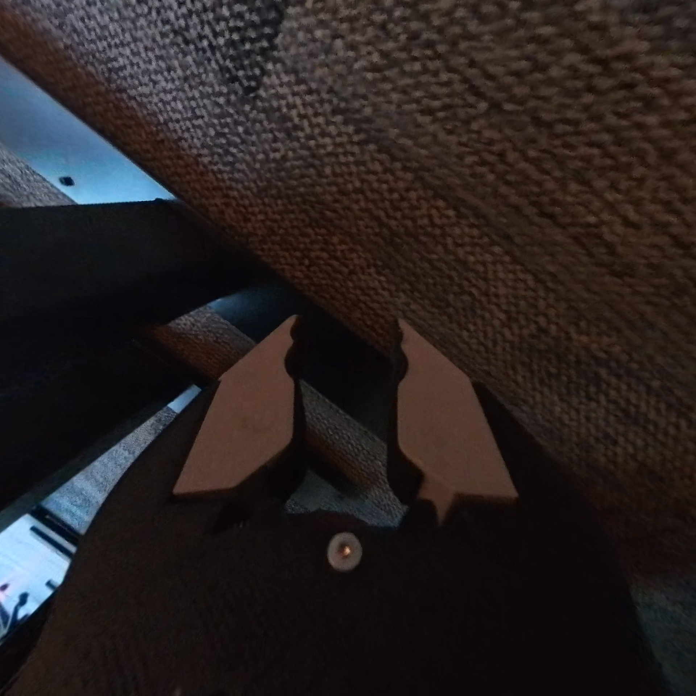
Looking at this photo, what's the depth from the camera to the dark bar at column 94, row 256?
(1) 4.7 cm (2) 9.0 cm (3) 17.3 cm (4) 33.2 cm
3
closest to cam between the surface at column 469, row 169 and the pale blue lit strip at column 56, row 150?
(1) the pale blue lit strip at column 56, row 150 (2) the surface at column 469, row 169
2
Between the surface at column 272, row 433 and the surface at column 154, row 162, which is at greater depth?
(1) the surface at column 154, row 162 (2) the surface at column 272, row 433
1
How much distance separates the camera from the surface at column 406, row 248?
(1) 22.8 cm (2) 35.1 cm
1
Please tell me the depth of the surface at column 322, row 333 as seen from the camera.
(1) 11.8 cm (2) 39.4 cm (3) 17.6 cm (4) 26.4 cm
4
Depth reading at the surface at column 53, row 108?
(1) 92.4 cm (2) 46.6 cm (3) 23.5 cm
3
